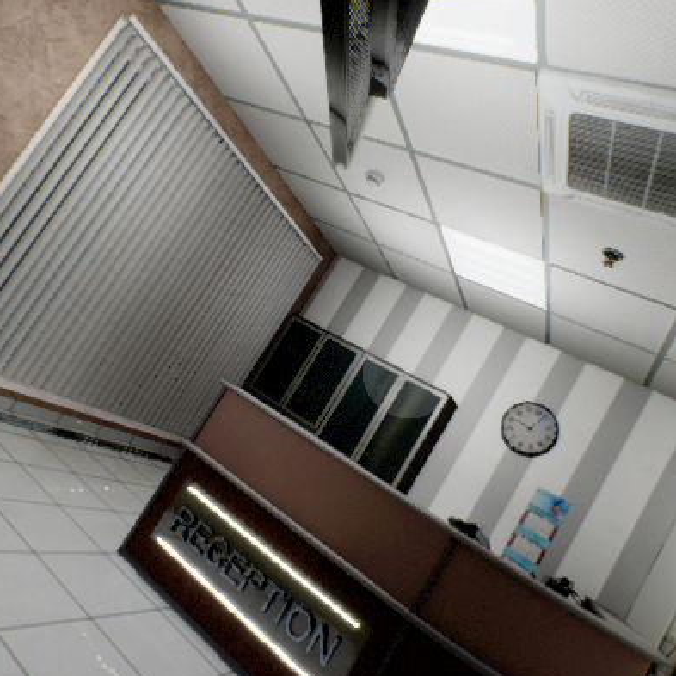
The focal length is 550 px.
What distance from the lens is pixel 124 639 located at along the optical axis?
2479mm

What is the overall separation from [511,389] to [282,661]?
421 centimetres

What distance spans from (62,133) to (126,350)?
1.98 metres

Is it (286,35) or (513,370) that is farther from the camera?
(513,370)

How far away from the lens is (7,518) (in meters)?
2.86

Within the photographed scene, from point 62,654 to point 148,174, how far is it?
355cm

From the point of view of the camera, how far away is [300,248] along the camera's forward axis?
6.58 meters

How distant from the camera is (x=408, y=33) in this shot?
60.4 inches

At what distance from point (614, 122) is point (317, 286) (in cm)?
512

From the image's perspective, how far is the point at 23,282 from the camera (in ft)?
13.4

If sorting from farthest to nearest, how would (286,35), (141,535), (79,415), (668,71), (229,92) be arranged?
(79,415)
(229,92)
(286,35)
(141,535)
(668,71)

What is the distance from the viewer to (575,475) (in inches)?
222

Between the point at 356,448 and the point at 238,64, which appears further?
the point at 356,448

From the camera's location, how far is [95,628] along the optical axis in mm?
2421

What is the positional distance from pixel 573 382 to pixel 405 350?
6.23 feet

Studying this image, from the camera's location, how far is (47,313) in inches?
170

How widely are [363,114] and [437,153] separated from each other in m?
2.34

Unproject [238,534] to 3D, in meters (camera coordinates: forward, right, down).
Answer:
(3.01, -0.55, 1.08)

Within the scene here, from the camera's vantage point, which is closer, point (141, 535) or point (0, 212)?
point (141, 535)

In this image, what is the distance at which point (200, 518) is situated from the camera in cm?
312

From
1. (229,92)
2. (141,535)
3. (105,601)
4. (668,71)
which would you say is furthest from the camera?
(229,92)

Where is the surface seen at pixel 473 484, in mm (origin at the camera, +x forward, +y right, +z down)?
(5940, 1447, 1568)

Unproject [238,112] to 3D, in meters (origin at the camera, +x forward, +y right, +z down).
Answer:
(5.07, -0.93, -2.08)
